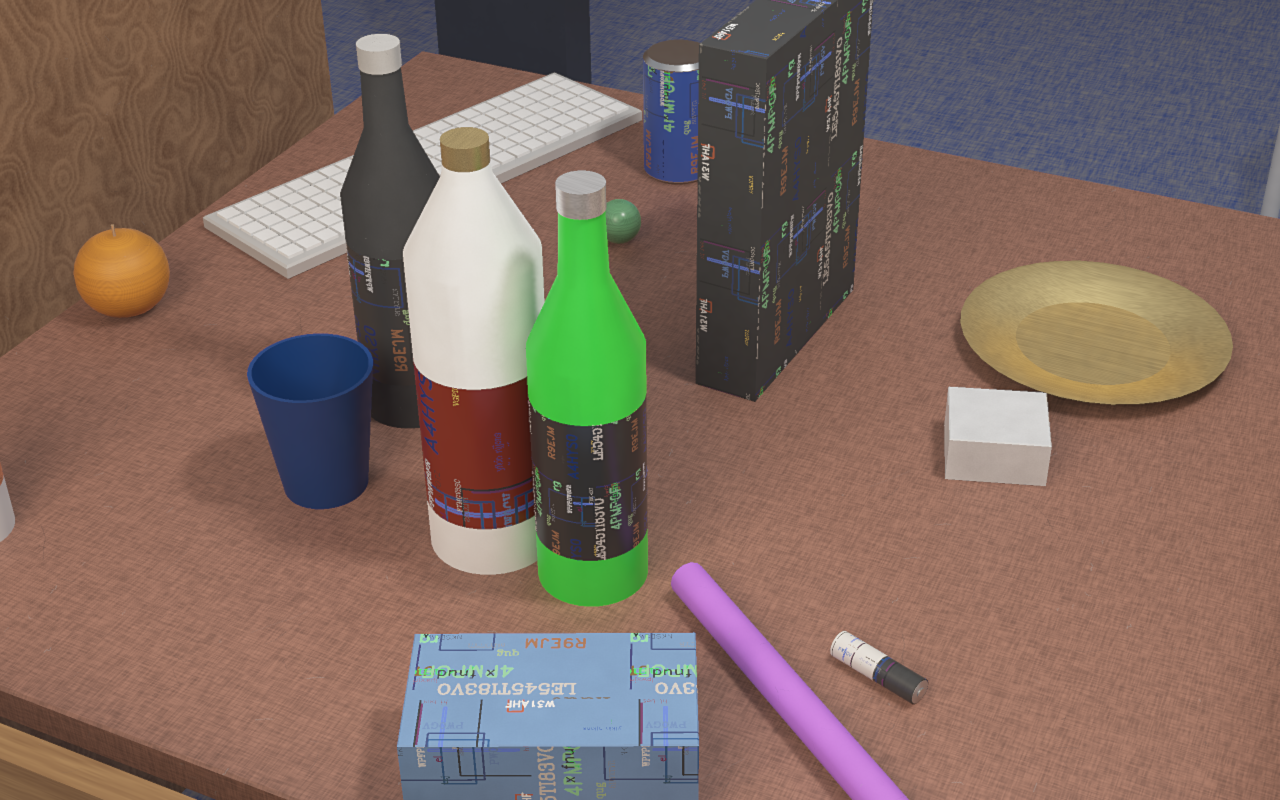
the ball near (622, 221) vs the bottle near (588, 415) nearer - The bottle.
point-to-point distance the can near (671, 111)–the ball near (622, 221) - 0.14 m.
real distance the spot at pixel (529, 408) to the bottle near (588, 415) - 0.05 m.
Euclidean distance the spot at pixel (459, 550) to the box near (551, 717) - 0.22 m.
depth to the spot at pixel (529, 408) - 1.14 m.
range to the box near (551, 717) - 1.03 m.
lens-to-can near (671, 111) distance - 1.64 m.
